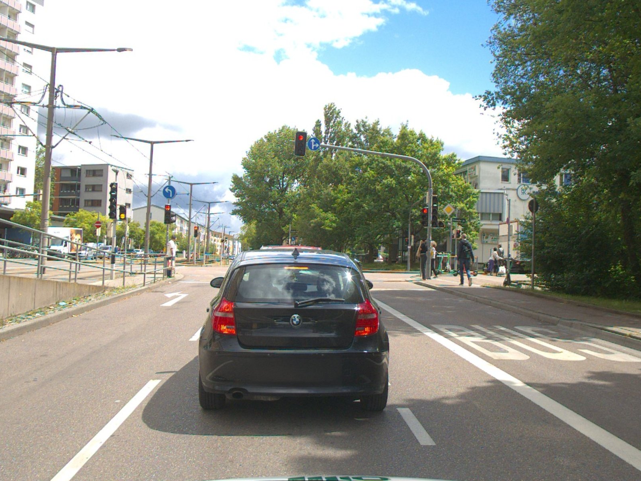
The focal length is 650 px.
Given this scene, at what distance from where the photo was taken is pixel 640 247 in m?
20.3

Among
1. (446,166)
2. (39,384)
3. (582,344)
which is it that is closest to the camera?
(39,384)

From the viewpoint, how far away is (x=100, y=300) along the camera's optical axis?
50.4ft

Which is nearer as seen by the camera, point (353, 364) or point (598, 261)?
point (353, 364)

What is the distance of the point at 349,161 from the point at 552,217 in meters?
51.3

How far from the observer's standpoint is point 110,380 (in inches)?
278

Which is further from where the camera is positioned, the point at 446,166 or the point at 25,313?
the point at 446,166

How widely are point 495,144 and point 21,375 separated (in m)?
20.3

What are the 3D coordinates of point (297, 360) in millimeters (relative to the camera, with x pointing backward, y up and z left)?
(-5239, -930, 188)

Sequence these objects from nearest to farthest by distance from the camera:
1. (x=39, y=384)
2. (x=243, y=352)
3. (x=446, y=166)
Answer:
(x=243, y=352), (x=39, y=384), (x=446, y=166)

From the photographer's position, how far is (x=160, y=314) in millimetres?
13583

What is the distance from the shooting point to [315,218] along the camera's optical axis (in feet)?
234

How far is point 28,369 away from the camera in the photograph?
24.8 feet

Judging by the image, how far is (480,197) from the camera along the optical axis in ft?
206

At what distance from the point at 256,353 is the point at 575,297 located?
15.1 meters

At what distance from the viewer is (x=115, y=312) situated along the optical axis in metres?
13.7

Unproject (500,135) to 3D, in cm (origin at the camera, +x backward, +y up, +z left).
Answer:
(-2366, 364, -654)

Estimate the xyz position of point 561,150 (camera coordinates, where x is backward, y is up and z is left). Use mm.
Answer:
(-14343, 1889, -5307)

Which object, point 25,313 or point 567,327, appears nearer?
point 25,313

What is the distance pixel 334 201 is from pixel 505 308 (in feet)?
166

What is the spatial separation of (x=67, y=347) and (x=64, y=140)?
21.4m

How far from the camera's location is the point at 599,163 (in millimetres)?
14515

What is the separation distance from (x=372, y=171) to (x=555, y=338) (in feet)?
181
